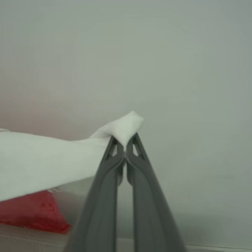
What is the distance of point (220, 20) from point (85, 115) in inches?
8.02

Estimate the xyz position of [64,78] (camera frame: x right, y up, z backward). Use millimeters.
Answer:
(-81, 62, -221)

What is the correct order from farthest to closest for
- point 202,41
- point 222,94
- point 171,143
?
point 171,143 → point 222,94 → point 202,41

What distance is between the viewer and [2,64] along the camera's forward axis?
0.685 ft

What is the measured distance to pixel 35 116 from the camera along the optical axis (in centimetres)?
25.1

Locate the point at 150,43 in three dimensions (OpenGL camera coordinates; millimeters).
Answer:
(29, 97, -199)

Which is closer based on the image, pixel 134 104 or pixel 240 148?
pixel 134 104

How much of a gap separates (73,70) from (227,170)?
317 millimetres

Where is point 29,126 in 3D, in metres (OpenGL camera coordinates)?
(-0.149, 0.000, -0.259)

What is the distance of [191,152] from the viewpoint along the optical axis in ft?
0.961

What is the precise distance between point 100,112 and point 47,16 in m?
0.129

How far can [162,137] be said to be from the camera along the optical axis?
0.902ft

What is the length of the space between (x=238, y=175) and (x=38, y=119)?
0.369 meters

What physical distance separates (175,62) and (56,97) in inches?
6.45

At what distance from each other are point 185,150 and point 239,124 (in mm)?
89

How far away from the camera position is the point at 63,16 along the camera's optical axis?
0.599ft

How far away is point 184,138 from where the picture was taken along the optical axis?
0.275 m

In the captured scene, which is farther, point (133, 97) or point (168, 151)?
point (168, 151)

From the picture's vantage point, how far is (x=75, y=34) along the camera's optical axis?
0.192 metres

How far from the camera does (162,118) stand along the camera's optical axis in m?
0.255

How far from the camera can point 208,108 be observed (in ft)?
0.808

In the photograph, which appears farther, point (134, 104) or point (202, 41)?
point (134, 104)

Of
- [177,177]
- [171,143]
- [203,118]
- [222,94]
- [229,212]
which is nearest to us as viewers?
[222,94]
